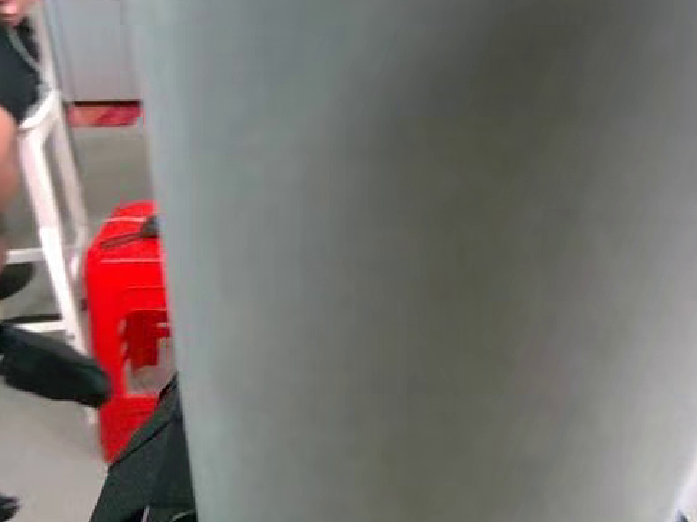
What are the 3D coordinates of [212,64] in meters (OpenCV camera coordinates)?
(-0.013, -0.019, 0.055)

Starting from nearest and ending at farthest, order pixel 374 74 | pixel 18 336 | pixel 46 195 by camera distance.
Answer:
pixel 374 74 → pixel 18 336 → pixel 46 195

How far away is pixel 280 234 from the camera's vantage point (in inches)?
2.23

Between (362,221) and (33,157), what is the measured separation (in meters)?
1.06

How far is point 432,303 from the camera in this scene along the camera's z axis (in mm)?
57

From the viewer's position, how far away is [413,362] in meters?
0.06

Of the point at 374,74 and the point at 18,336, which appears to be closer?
the point at 374,74

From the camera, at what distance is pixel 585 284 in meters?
0.06

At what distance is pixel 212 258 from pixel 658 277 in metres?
0.04

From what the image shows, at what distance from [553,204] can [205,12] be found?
0.04 metres

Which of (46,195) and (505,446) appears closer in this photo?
(505,446)

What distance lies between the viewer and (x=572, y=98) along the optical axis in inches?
2.13

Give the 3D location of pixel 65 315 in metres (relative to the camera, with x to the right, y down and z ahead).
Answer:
(-0.524, 0.100, 1.047)

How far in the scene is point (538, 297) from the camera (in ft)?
0.19

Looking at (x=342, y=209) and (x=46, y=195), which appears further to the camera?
(x=46, y=195)

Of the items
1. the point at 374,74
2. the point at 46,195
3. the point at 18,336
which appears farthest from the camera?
the point at 46,195

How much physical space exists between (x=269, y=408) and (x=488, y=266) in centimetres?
2.7

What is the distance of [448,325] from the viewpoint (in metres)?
0.06

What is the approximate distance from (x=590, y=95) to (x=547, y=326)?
0.02 m

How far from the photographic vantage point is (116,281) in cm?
98.7

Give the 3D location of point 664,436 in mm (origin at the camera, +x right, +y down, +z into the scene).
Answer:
(33, 18, 63)

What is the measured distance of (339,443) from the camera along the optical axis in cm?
6.0
